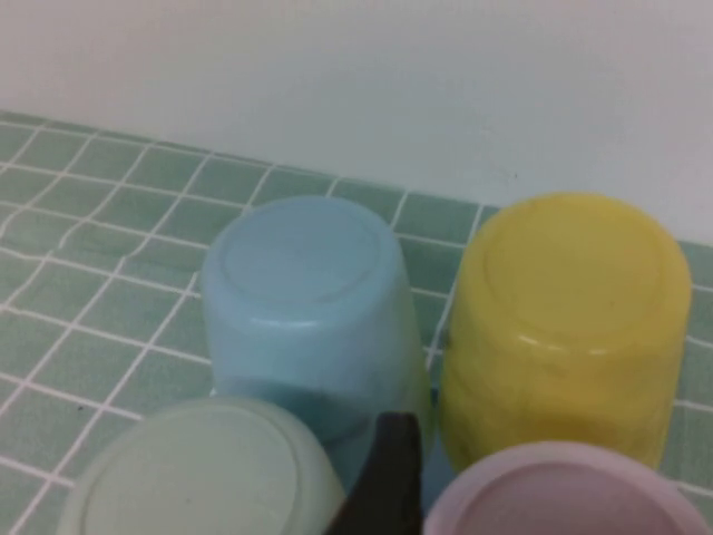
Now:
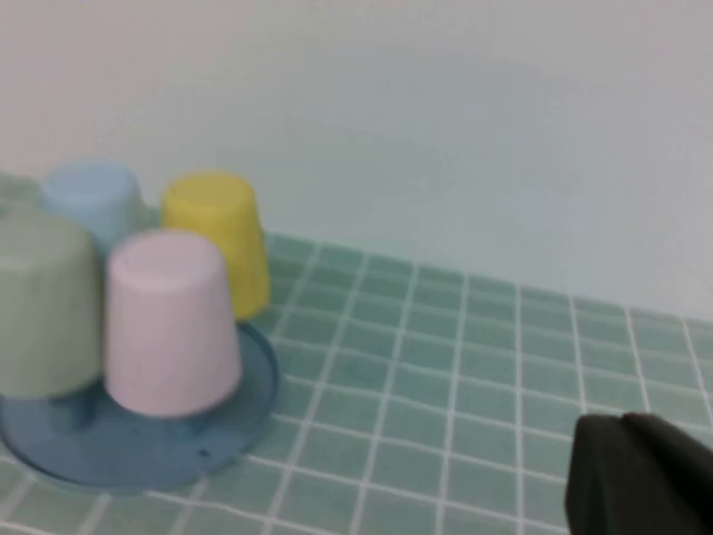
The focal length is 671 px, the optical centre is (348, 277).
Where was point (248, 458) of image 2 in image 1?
out of view
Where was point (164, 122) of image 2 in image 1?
[353, 88]
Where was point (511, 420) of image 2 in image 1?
out of view
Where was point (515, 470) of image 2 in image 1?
out of view
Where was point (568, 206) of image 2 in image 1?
out of view
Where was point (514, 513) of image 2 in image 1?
out of view
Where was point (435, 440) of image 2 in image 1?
out of view
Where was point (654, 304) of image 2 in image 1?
out of view
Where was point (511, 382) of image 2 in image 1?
out of view
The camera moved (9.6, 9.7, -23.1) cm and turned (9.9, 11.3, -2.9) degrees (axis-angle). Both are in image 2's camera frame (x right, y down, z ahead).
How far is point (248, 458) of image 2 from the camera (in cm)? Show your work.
Match in image 1: out of view, so can't triangulate
Estimated depth ≈ 41.2 cm
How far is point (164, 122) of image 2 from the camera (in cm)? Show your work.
Match in image 1: (353, 88)
Lens distortion: small
Without the rotation = (353, 88) rotated by (-9.9, -11.3, 2.9) degrees = (227, 204)
Shift in y = 204 − 122 = 82 px
Pixels from centre = 204 − 277 = -73 px
Depth = (focal length × move down − pixels from centre × move ahead) ÷ shift = (671 × 9.7 − (-73) × (-23.1)) ÷ 82 = (6508.7 − 1686.3) ÷ 82 = 4822.4 ÷ 82 = 58.8 cm
